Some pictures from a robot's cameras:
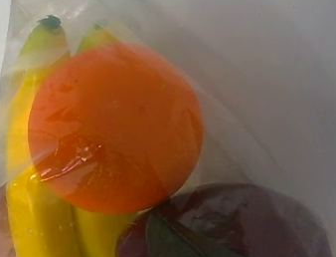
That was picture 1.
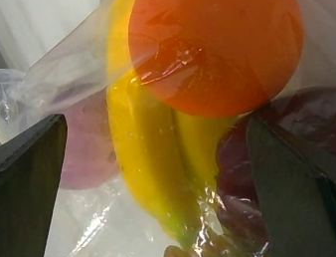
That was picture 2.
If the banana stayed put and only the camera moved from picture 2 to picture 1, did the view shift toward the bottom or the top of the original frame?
the top
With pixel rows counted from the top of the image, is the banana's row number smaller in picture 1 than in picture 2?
no
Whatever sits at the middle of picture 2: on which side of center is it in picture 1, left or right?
left
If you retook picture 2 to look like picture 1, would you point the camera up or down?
up
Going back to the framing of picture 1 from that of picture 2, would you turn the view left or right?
right
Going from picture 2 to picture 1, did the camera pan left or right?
right
